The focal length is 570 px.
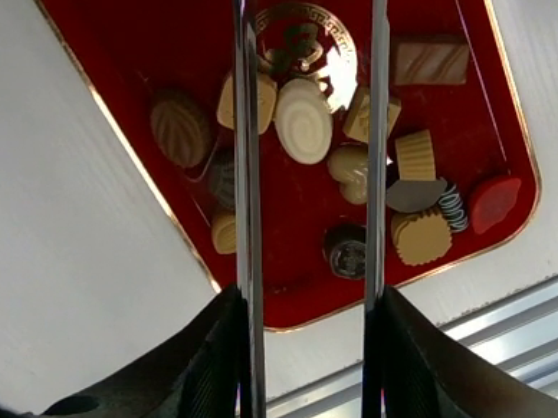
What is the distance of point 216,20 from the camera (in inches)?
9.87

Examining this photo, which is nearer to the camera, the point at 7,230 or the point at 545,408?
the point at 545,408

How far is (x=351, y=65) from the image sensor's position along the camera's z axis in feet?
0.84

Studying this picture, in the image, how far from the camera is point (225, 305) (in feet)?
0.41

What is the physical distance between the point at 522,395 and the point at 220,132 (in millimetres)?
211

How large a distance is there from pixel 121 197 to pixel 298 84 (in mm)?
105

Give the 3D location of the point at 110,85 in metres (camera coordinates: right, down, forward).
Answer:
(-0.073, -0.053, 0.252)

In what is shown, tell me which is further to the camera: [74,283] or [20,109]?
[74,283]

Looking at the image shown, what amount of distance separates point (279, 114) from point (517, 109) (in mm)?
106

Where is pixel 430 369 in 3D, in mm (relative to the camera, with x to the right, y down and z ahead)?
(24, 25, 86)

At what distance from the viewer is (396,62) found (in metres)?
0.24

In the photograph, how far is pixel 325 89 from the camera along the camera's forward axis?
262mm

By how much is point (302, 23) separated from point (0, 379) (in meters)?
0.26

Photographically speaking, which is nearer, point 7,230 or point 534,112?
point 534,112

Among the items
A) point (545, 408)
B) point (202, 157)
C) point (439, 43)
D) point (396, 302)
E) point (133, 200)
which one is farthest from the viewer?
point (133, 200)

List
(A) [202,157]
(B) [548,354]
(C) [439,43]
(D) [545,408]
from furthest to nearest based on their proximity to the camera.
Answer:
(B) [548,354], (A) [202,157], (C) [439,43], (D) [545,408]

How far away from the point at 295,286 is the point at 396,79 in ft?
0.40

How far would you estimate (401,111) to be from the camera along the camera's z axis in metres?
0.27

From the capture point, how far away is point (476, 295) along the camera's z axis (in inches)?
12.26

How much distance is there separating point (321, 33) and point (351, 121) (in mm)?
41

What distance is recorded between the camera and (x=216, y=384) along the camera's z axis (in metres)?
0.09

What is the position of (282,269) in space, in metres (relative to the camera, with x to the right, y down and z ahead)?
(0.002, 0.032, 0.301)

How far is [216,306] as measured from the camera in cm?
12.5
